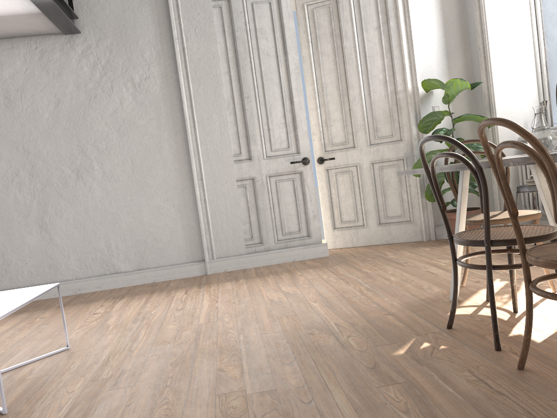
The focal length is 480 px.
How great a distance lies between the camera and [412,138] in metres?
4.99

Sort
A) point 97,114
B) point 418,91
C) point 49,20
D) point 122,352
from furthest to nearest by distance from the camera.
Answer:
point 418,91 > point 97,114 > point 49,20 > point 122,352

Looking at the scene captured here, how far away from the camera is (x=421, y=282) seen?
10.8 feet

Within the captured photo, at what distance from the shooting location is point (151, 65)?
183 inches

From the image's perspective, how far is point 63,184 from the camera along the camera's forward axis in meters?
4.61

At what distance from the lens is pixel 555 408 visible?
4.89ft

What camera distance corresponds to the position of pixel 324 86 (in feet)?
17.1

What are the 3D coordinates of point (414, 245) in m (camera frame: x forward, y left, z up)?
(4.86, -1.37, -0.33)

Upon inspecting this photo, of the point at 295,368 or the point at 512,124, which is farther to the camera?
the point at 295,368

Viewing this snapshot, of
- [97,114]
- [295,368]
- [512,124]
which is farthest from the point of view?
[97,114]

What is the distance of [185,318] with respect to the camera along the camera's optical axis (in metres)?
3.19

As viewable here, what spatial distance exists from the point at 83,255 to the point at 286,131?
91.7 inches

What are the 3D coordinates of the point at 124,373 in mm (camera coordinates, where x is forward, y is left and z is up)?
(2298, 735, -764)

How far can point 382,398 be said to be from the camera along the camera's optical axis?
171 centimetres

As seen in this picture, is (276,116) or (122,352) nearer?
(122,352)

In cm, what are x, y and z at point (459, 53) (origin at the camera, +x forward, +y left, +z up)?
(501, -188, 166)

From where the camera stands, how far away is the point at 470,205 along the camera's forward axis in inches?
201

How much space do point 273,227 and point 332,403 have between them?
3.22 meters

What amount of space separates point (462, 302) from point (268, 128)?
9.10ft

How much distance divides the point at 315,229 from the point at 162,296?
172cm

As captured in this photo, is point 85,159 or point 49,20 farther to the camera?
point 85,159

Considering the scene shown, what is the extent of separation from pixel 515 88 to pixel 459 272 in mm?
2868

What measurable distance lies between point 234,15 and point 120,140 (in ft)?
5.43
